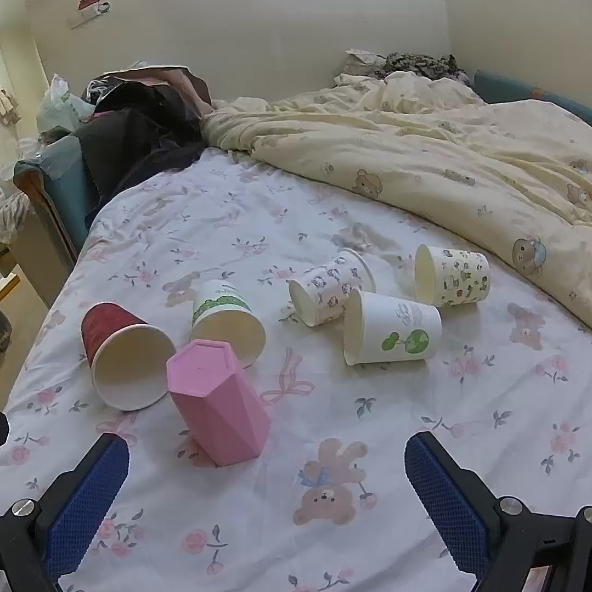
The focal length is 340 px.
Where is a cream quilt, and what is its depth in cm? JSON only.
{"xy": [522, 179], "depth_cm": 41.0}
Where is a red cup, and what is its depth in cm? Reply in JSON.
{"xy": [129, 352], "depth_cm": 28.6}
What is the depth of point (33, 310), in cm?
136.1
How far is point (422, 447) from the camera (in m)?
0.096
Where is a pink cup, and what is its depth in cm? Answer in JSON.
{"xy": [217, 401], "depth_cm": 21.3}
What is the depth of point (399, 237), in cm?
42.5
